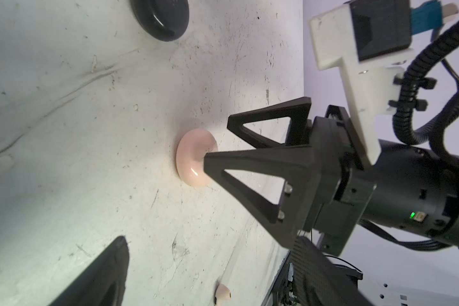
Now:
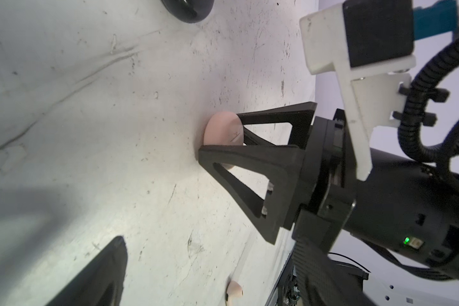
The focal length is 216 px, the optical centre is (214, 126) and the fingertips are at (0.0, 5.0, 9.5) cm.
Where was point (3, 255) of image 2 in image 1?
out of view
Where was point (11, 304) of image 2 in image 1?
out of view
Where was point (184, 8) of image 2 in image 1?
[159, 29]
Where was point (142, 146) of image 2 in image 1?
[124, 154]
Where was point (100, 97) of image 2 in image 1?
[82, 111]
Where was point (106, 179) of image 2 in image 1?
[88, 185]
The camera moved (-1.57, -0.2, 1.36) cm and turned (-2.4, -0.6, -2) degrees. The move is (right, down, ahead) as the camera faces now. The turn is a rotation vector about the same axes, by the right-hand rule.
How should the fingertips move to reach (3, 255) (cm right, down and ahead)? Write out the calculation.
Same point in image 1: out of view, so can't triangulate
Depth by eye ≈ 8.3 cm
Right of the camera ≈ -8.1 cm
Down from the camera ≈ 4.7 cm
From the fingertips = (right, down, depth) − fingertips = (-8.1, 4.7, 8.3) − (0.0, 5.0, 9.5) = (-8.1, -0.3, -1.2) cm
Would the fingertips close on that exact spot? no
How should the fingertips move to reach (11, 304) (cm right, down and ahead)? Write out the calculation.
Same point in image 1: out of view, so can't triangulate
Depth by eye ≈ 8.5 cm
Right of the camera ≈ -8.1 cm
Down from the camera ≈ 6.6 cm
From the fingertips = (right, down, depth) − fingertips = (-8.1, 6.6, 8.5) − (0.0, 5.0, 9.5) = (-8.1, 1.6, -1.0) cm
Would the fingertips close on that exact spot? no
